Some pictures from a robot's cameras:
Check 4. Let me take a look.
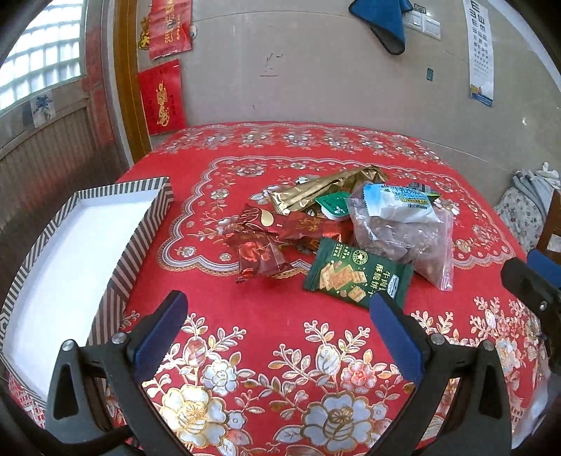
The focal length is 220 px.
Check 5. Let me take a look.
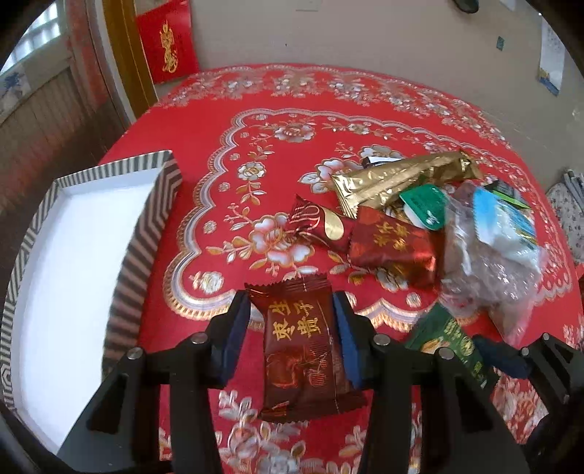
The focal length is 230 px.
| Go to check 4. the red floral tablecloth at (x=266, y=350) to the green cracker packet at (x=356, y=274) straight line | 9.9 centimeters |
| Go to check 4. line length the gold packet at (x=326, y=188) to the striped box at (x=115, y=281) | 26.2 centimeters |
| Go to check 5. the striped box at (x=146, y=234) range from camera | 14.1 centimeters |
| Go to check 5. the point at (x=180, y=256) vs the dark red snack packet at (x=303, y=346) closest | The dark red snack packet at (x=303, y=346) |
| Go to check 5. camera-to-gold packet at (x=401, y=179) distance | 17.0 centimeters |
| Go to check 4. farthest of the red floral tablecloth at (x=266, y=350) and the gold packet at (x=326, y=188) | The gold packet |
